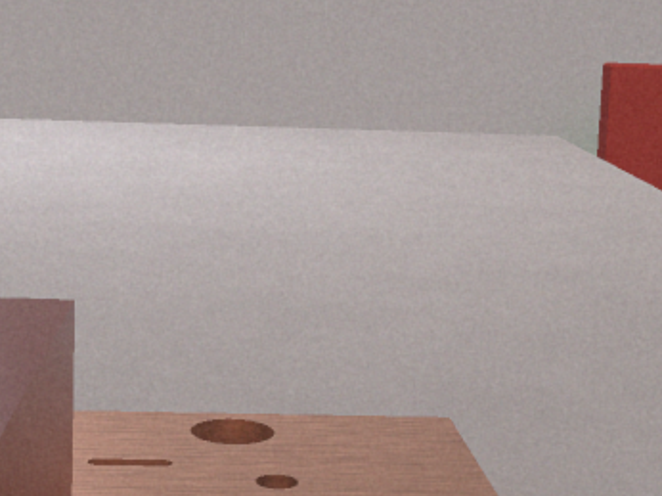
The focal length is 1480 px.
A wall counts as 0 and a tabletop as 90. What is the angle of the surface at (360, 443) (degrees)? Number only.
90
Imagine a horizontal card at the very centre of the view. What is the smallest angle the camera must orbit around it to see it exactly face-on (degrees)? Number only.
80
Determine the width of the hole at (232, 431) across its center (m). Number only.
0.022
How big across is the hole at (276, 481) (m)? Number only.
0.010
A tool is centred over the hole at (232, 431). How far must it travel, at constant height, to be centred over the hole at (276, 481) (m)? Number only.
0.039
